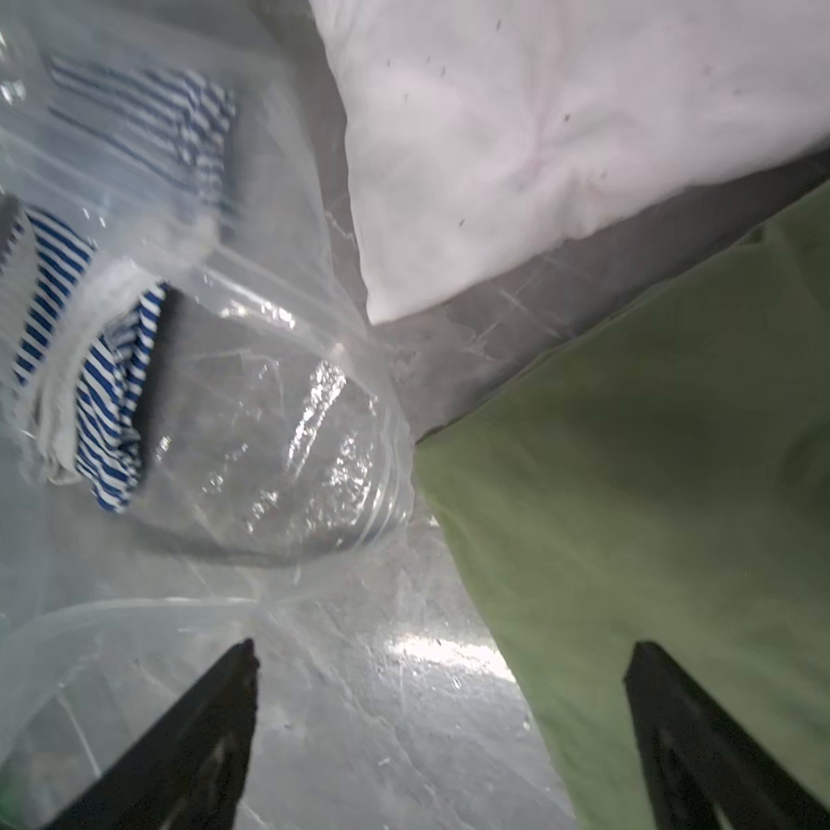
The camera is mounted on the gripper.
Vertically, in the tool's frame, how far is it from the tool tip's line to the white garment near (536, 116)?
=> 10.0 centimeters up.
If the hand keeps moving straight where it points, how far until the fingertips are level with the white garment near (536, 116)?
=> Around 12.9 centimeters.
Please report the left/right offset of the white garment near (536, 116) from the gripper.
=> 3.9 centimeters right.
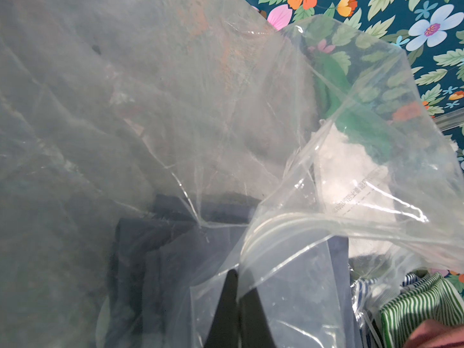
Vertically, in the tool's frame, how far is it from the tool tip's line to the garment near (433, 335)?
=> 18.0 centimeters down.
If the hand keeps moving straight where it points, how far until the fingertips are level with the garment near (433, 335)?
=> Around 6.3 centimeters.
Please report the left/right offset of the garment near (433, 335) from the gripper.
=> 20.6 centimeters right.
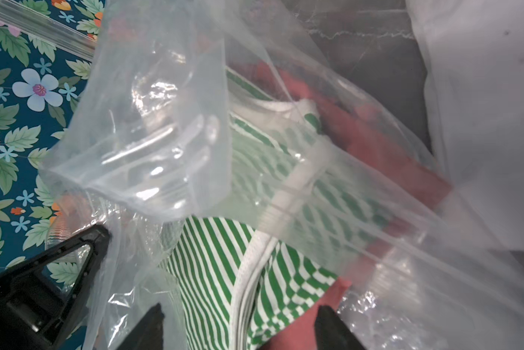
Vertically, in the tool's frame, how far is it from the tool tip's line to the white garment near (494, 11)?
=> 10.2 centimeters up.
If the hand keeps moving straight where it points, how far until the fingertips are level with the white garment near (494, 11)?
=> Around 9.1 centimeters.
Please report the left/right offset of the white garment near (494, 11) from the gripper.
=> 13.6 centimeters right.
